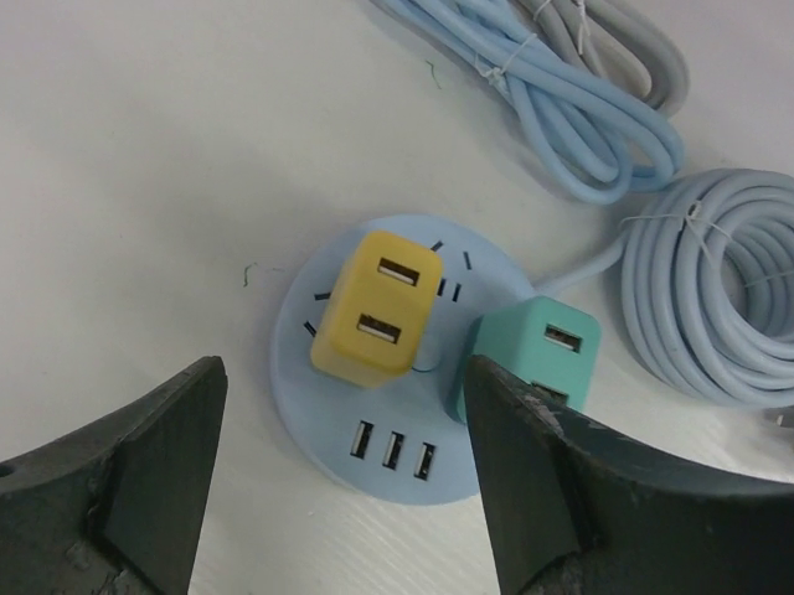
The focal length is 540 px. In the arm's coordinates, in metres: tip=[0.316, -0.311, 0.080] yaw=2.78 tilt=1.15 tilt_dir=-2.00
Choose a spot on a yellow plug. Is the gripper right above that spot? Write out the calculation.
Yellow plug: pixel (370, 334)
Going straight down, the gripper lands at: (340, 369)
Error right in the image ≈ 0.007 m
Error up in the image ≈ 0.009 m
Image right, in the arm's axes = (cos(yaw), sin(yaw)) = (cos(2.78), sin(2.78)) = (-0.935, 0.354)
Image up, in the arm's axes = (-sin(yaw), cos(yaw)) = (-0.354, -0.935)
Move = error right * image right + error up * image up = 0.007 * (-0.935, 0.354) + 0.009 * (-0.354, -0.935) = (-0.010, -0.006) m
Target = tip + move = (0.316, -0.311) + (-0.010, -0.006) = (0.306, -0.317) m
Distance to move = sqrt((-0.010)^2 + (-0.006)^2) = 0.012 m
Lined up (within 0.02 m)? 0.012 < 0.02, so yes
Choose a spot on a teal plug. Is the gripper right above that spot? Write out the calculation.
Teal plug: pixel (537, 335)
Going straight down, the gripper lands at: (340, 369)
Error right in the image ≈ 0.057 m
Error up in the image ≈ 0.010 m
Image right, in the arm's axes = (cos(yaw), sin(yaw)) = (cos(2.78), sin(2.78)) = (-0.935, 0.354)
Image up, in the arm's axes = (-sin(yaw), cos(yaw)) = (-0.354, -0.935)
Move = error right * image right + error up * image up = 0.057 * (-0.935, 0.354) + 0.010 * (-0.354, -0.935) = (-0.057, 0.011) m
Target = tip + move = (0.316, -0.311) + (-0.057, 0.011) = (0.259, -0.300) m
Distance to move = sqrt((-0.057)^2 + 0.011^2) = 0.058 m
Lined up (within 0.02 m)? 0.058 >= 0.02, so no
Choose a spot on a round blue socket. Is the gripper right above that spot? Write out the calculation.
Round blue socket: pixel (380, 436)
Going straight down, the gripper lands at: (340, 369)
Error right in the image ≈ 0.020 m
Error up in the image ≈ -0.018 m
Image right, in the arm's axes = (cos(yaw), sin(yaw)) = (cos(2.78), sin(2.78)) = (-0.935, 0.354)
Image up, in the arm's axes = (-sin(yaw), cos(yaw)) = (-0.354, -0.935)
Move = error right * image right + error up * image up = 0.020 * (-0.935, 0.354) + (-0.018) * (-0.354, -0.935) = (-0.012, 0.024) m
Target = tip + move = (0.316, -0.311) + (-0.012, 0.024) = (0.304, -0.287) m
Distance to move = sqrt((-0.012)^2 + 0.024^2) = 0.027 m
Lined up (within 0.02 m)? 0.027 >= 0.02, so no
